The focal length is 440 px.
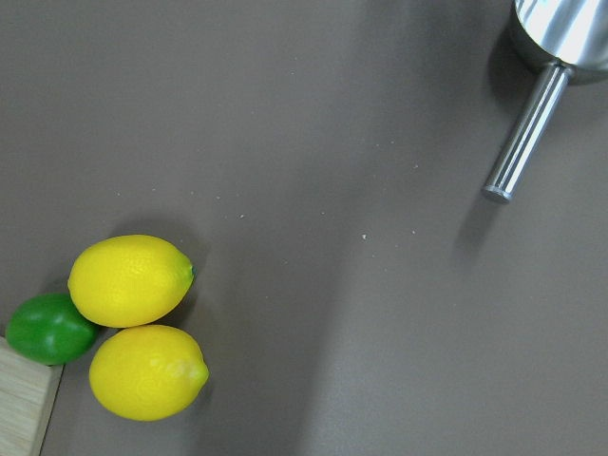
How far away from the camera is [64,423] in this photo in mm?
369

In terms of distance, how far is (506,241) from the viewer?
324 millimetres

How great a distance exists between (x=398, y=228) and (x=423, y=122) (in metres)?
0.08

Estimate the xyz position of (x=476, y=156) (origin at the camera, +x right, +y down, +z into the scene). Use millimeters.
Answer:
(128, -53, 328)

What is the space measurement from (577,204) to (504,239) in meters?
0.06

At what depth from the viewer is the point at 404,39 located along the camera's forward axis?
338 millimetres

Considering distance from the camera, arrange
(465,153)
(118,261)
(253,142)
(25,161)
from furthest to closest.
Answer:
(25,161) → (253,142) → (465,153) → (118,261)

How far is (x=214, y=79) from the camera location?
0.36m

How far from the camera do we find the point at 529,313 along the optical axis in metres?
0.32

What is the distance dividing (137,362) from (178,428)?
0.307 feet

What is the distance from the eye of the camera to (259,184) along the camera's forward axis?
351 millimetres

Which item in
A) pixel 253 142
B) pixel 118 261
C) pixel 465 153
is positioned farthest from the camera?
pixel 253 142

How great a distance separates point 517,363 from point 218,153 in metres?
0.28

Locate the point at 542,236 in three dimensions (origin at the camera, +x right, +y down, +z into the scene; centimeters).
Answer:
(17.4, 0.7, 32.1)

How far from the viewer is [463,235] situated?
32.8 centimetres

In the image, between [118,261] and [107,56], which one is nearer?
[118,261]

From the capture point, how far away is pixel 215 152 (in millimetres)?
356

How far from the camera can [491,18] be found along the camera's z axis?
12.95 inches

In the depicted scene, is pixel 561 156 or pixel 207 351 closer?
pixel 561 156

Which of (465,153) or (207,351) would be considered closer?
(465,153)

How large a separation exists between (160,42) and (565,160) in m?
0.33

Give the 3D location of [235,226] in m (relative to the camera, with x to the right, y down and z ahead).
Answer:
(-0.056, 0.000, 0.353)

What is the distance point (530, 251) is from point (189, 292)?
26.3 centimetres
